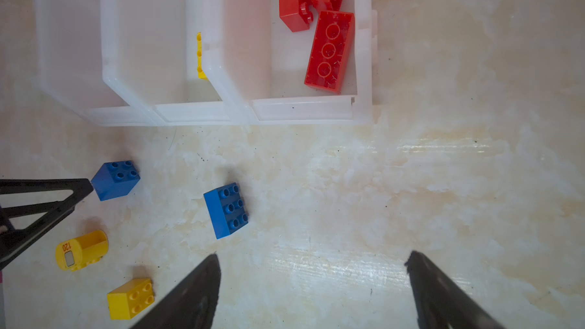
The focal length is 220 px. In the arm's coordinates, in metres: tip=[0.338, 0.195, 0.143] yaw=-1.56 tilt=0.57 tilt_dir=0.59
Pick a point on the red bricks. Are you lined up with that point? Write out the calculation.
Red bricks: at (328, 50)
Where the gripper would land: (353, 195)
Offset right in the image ≈ -0.021 m
Offset up in the image ≈ 0.130 m
Image right, in the arm's axes = (cos(yaw), sin(yaw)) = (cos(-1.56), sin(-1.56)) = (0.011, -1.000)
Image up, in the arm's axes = (-sin(yaw), cos(yaw)) = (1.000, 0.011)
Move = offset right · image right + offset up · image up = -0.021 · (0.011, -1.000) + 0.130 · (1.000, 0.011) = (0.130, 0.022) m
Goal = tip + move = (0.338, 0.195) + (0.130, 0.022) = (0.468, 0.217) m
Length of the move = √(0.130² + 0.022²) = 0.132 m
Lined up (within 0.02 m)? 0.132 ≥ 0.02, so no
